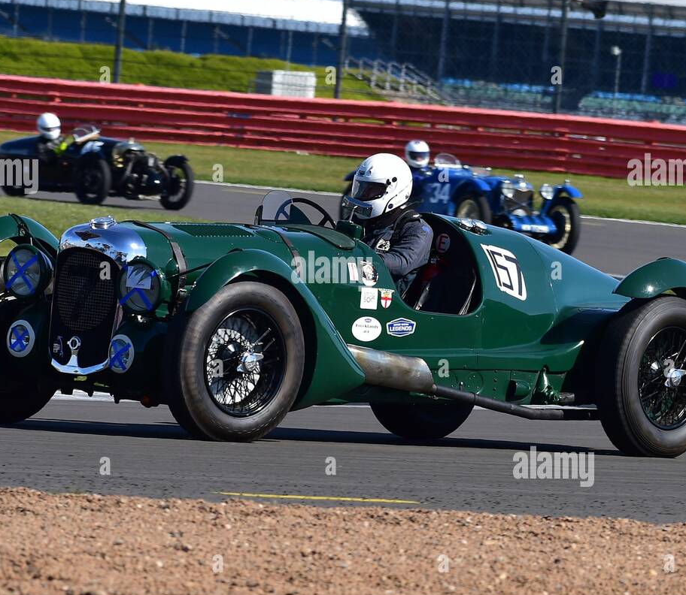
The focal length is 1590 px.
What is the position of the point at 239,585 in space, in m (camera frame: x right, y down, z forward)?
(-0.32, 0.89, 4.93)

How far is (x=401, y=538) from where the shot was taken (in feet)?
19.1

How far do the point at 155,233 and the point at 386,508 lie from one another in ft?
6.87

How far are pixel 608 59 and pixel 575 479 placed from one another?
38.1 m

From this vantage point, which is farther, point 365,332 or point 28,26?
point 28,26

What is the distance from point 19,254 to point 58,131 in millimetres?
12952

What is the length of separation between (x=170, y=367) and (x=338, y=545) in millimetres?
1902

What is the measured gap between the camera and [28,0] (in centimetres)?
5473

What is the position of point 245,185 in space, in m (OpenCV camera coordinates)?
(-1.45, -1.66, 23.73)

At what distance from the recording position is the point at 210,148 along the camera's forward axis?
27.8 m

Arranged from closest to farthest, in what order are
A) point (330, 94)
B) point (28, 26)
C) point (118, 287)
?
point (118, 287)
point (330, 94)
point (28, 26)

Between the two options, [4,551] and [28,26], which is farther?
[28,26]

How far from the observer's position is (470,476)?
25.0 ft

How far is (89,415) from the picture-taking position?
912 cm

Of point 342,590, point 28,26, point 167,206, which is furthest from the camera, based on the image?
point 28,26

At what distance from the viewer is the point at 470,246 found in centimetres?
842

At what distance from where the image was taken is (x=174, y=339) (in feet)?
23.8

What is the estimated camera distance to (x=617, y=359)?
842 centimetres

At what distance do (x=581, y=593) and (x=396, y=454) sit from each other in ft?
10.6

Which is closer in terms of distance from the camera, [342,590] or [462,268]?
[342,590]

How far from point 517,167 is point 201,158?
17.3 feet

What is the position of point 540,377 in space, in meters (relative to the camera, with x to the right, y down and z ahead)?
(1.07, 0.44, 8.67)

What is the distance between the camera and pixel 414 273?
850cm
